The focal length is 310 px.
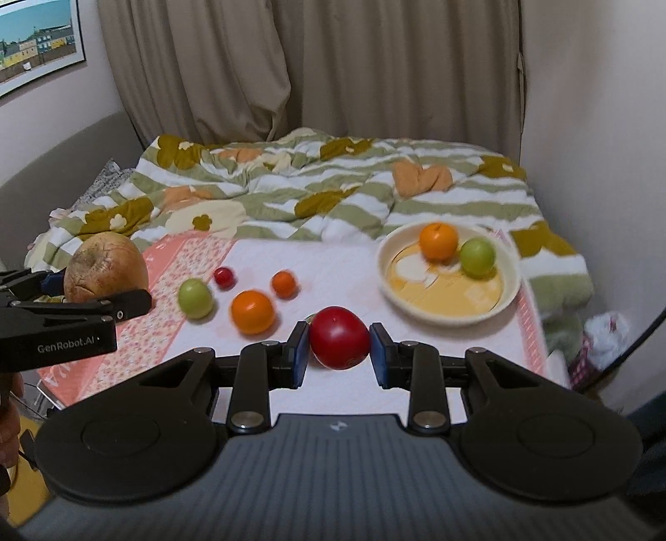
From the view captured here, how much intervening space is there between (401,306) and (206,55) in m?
1.512

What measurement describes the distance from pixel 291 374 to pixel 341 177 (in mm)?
1013

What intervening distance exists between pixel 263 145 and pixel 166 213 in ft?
1.979

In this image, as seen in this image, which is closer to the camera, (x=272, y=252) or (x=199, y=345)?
(x=199, y=345)

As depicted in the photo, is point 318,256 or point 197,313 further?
point 318,256

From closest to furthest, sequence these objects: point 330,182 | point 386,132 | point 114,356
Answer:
1. point 114,356
2. point 330,182
3. point 386,132

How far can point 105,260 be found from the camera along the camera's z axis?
6.61 inches

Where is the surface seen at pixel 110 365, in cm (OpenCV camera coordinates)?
(-32.5, 15.3, 34.0)

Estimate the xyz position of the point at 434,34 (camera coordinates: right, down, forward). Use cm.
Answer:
(43.3, -100.0, 107.3)

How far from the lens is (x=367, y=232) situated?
81.2 cm

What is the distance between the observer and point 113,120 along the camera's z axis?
4.249 feet

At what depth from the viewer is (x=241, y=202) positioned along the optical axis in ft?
3.131

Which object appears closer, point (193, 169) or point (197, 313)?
point (197, 313)

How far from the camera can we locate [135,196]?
3.615 ft

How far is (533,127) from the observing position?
1.035 metres

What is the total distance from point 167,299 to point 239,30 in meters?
1.296

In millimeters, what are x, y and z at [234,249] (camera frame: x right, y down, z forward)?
(-177, -16, 520)

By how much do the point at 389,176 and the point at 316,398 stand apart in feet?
2.590

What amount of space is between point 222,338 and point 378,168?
890 mm

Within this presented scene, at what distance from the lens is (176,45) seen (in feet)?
3.743

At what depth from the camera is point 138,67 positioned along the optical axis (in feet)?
4.048

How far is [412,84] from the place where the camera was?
1264 millimetres

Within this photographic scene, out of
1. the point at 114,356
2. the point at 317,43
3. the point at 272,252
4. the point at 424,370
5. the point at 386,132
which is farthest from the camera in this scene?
the point at 386,132
